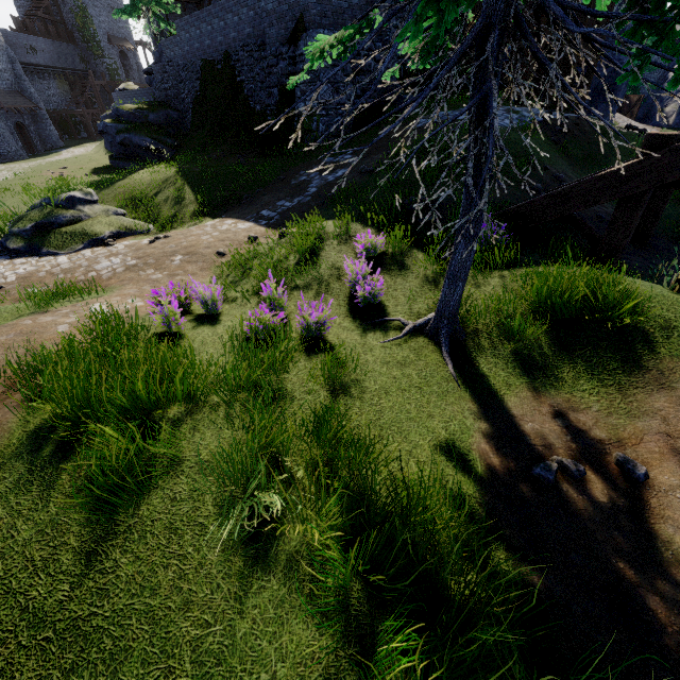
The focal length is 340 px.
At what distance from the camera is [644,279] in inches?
225

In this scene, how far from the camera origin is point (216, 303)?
19.8 ft

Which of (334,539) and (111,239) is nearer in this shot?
(334,539)

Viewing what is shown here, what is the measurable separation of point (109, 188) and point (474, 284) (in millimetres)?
17971

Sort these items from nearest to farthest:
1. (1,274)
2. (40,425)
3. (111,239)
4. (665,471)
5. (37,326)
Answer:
(665,471), (40,425), (37,326), (1,274), (111,239)

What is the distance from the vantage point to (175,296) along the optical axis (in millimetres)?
5902

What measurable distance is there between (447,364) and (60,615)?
4286mm

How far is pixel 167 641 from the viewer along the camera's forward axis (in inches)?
83.3

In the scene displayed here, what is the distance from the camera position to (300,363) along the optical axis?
464 centimetres

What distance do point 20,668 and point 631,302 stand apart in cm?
625

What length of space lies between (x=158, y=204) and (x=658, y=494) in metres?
16.4

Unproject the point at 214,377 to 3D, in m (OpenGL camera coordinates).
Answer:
(-1.41, -0.42, -3.82)

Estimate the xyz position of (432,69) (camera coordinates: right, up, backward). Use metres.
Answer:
(0.96, 2.78, -3.50)

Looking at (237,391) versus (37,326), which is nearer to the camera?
(237,391)

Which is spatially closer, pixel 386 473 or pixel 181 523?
pixel 181 523

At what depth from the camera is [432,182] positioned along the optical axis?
8.87m

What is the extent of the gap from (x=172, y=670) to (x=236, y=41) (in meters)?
23.7

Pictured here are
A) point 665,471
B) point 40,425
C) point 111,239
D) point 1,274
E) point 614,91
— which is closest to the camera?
point 665,471

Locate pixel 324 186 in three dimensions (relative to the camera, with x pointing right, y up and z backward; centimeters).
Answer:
(-50, 499, -1105)

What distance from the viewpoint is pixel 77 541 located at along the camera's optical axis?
8.24 ft

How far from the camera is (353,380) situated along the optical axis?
4430 millimetres

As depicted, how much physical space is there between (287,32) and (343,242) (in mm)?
13559

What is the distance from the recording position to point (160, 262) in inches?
360
